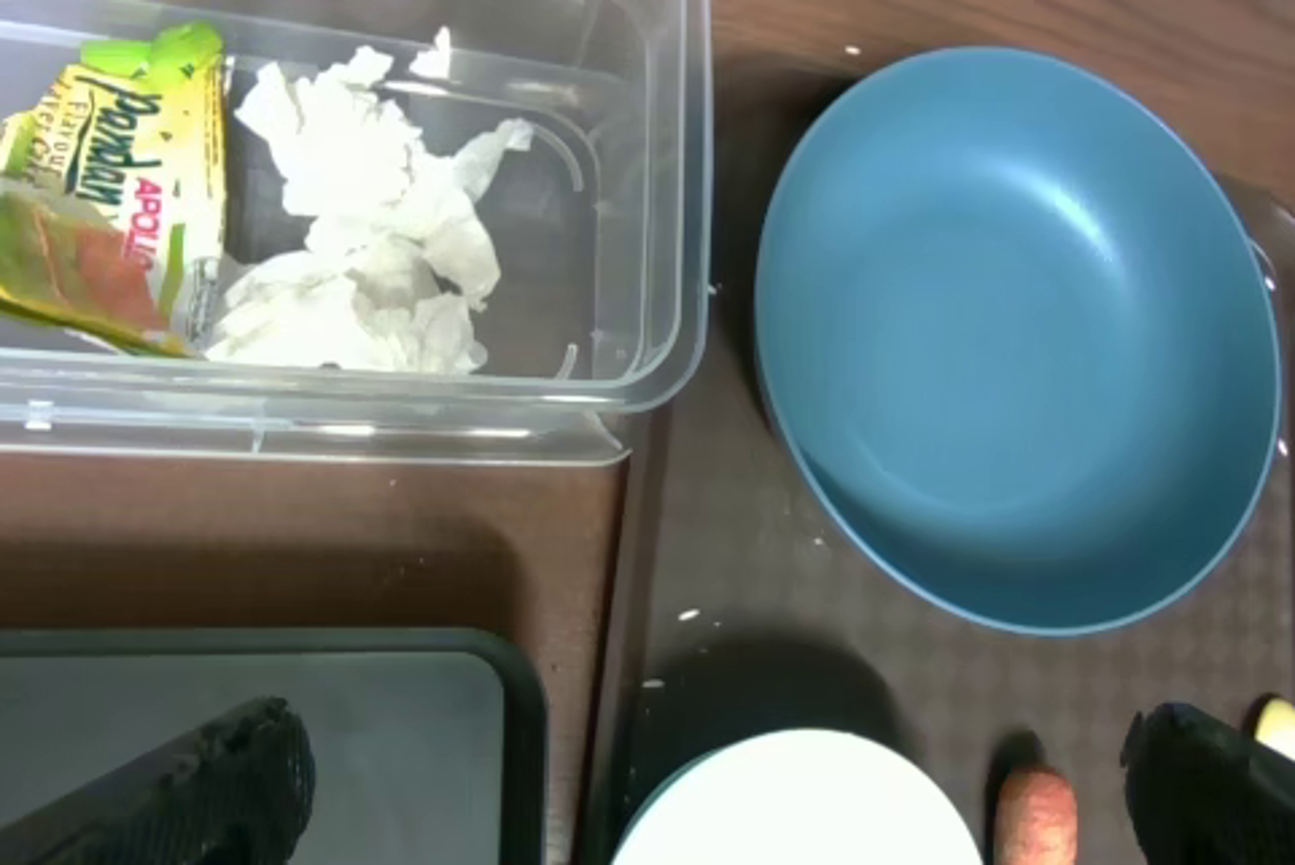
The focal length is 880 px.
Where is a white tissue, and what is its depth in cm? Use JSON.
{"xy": [343, 303], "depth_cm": 25.1}
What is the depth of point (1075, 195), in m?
0.344
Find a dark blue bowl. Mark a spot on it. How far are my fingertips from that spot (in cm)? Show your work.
Where the fingertips would meet: pixel (709, 751), depth: about 9.5 cm
Dark blue bowl: pixel (1019, 335), depth: about 34.5 cm
Ahead = object depth - fingertip depth = 34.5 - 9.5 = 25.0 cm
Right of the fingertips: about 12.0 cm
Down from the fingertips: about -7.6 cm
Distance = sqrt(ahead^2 + right^2 + down^2) = sqrt(25.0^2 + 12.0^2 + (-7.6)^2) = 28.8 cm
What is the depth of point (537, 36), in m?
0.277
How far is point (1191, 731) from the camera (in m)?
0.086
